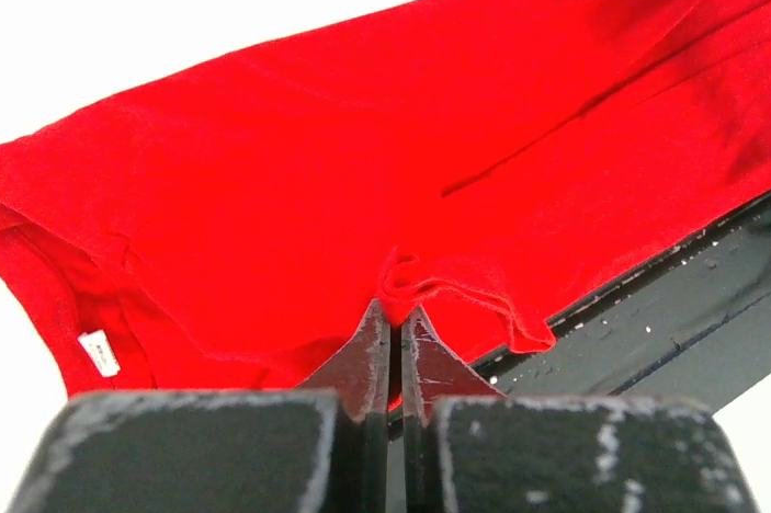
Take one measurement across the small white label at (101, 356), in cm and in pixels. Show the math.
True span ≈ 2.8 cm
Endpoints: (89, 333), (111, 376)
Span in the image = √((111 − 89)² + (376 − 333)²) = 48 px
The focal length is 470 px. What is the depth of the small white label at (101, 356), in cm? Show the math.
Depth = focal length × true span / span in the image = 470 × 2.8 / 48 = 27.4 cm
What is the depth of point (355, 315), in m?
0.307
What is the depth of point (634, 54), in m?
0.361
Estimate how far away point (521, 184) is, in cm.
33.9
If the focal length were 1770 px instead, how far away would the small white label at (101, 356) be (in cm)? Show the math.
Depth = focal length × true span / span in the image = 1770 × 2.8 / 48 = 103.2 cm
